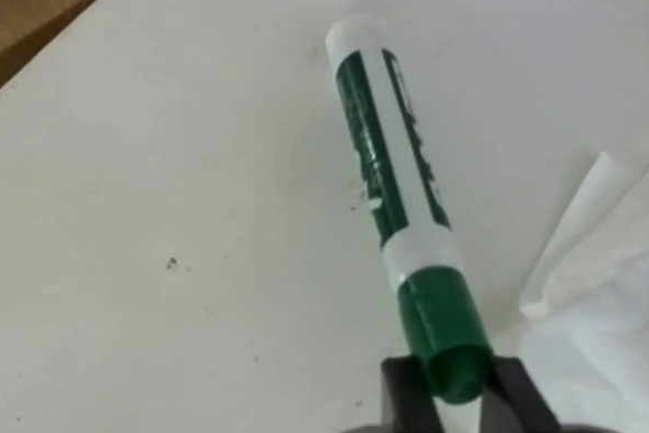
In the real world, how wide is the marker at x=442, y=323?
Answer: 1.6 cm
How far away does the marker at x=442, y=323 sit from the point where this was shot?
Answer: 17.0 cm
